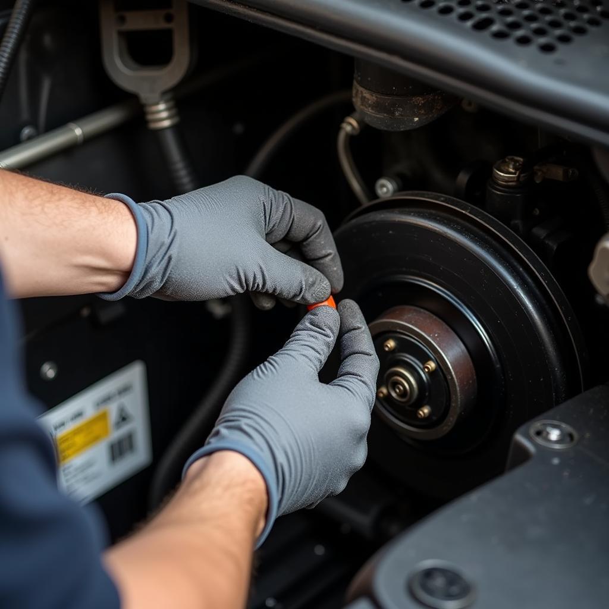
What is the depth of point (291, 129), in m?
1.198
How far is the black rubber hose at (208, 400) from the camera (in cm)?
129.6
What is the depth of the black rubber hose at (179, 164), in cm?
111.2
